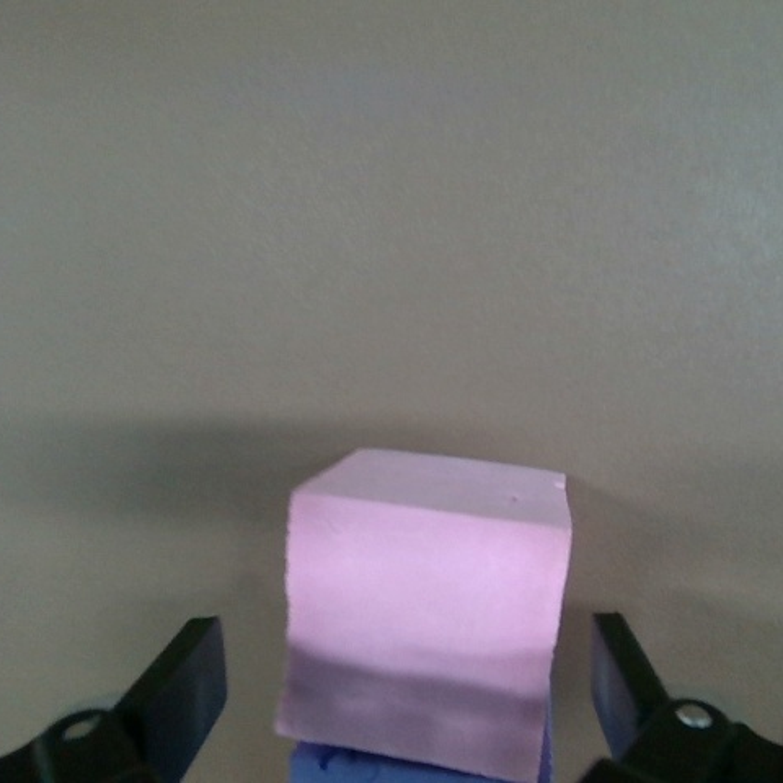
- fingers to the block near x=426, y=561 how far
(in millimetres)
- About 37 mm.
